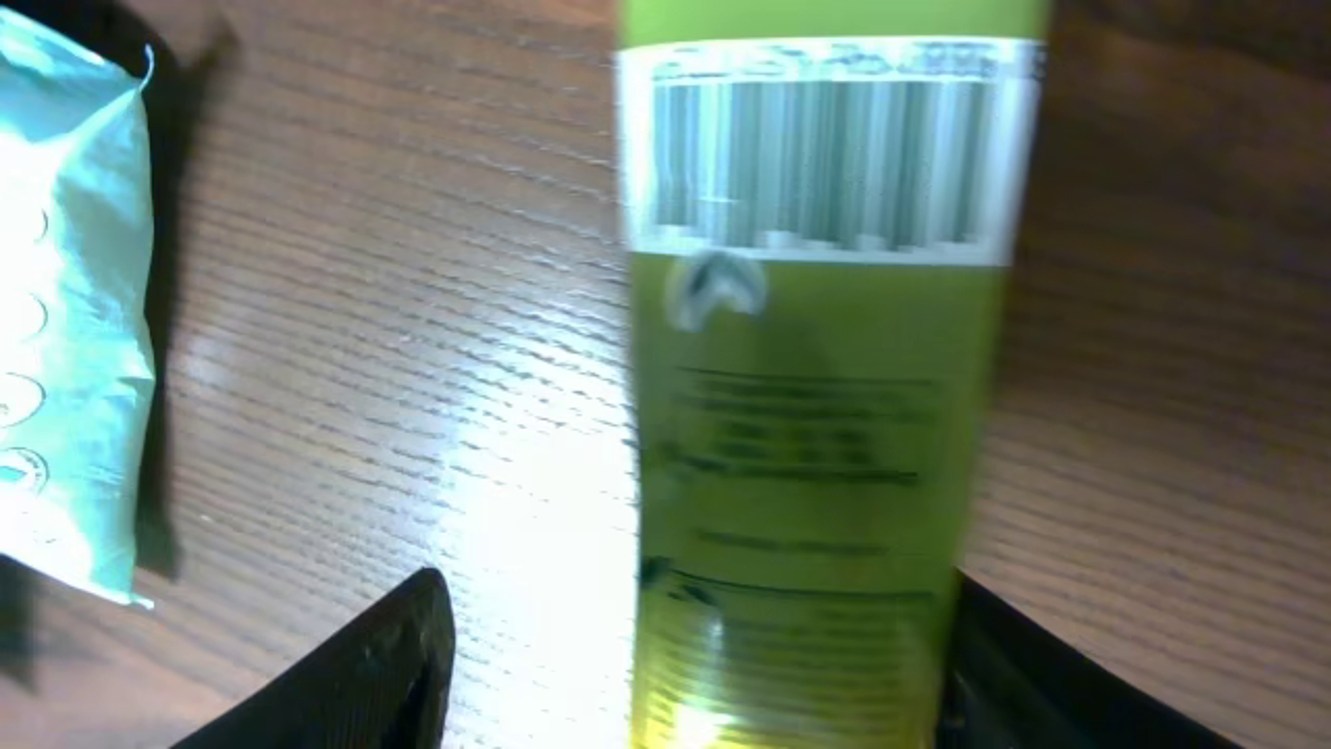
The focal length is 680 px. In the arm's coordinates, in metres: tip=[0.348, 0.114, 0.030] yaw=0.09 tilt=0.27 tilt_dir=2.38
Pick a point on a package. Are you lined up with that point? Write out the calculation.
Package: at (75, 204)
Spot straight below the gripper: (658, 619)
Error right in the image ~ -0.110 m
Error up in the image ~ 0.056 m
Image right, in the arm's axes = (cos(yaw), sin(yaw)) = (cos(0.09), sin(0.09)) = (0.996, 0.090)
Image up, in the arm's axes = (-sin(yaw), cos(yaw)) = (-0.090, 0.996)
Move = error right * image right + error up * image up = -0.110 * (0.996, 0.090) + 0.056 * (-0.090, 0.996) = (-0.115, 0.046) m
Goal = tip + move = (0.348, 0.114) + (-0.115, 0.046) = (0.233, 0.160) m
Distance to move = sqrt((-0.115)**2 + 0.046**2) = 0.124 m
Lined up (within 0.02 m)? 0.124 >= 0.02, so no
